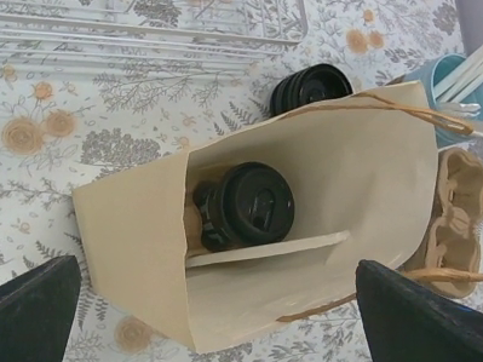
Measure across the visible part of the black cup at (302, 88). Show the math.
Actual span: about 9.4 cm
Edges: (271, 97), (345, 76)
Apparent span = sqrt((345 - 271)^2 + (97 - 76)^2) = 77 px
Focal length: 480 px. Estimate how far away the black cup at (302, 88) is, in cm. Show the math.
Distance = focal length * actual span / apparent span = 480 * 9.4 / 77 = 58.6 cm
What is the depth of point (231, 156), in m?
0.481
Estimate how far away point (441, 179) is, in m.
0.668
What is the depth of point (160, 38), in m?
0.573
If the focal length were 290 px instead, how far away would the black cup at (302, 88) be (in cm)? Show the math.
Distance = focal length * actual span / apparent span = 290 * 9.4 / 77 = 35.4 cm
